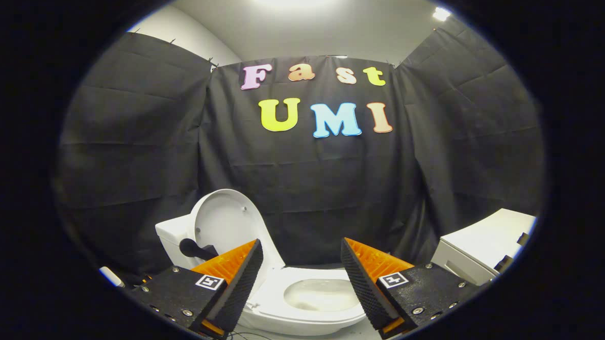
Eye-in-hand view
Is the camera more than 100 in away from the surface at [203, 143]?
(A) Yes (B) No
(B) No
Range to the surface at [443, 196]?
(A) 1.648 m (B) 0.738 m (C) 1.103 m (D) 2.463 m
(B) 0.738 m
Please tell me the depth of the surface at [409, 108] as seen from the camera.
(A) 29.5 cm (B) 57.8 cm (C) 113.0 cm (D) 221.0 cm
(C) 113.0 cm
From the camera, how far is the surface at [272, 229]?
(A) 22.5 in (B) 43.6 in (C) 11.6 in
(B) 43.6 in
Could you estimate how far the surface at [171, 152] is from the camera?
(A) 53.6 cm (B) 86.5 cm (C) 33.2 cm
(B) 86.5 cm
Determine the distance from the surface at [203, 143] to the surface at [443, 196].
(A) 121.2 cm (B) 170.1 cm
(B) 170.1 cm
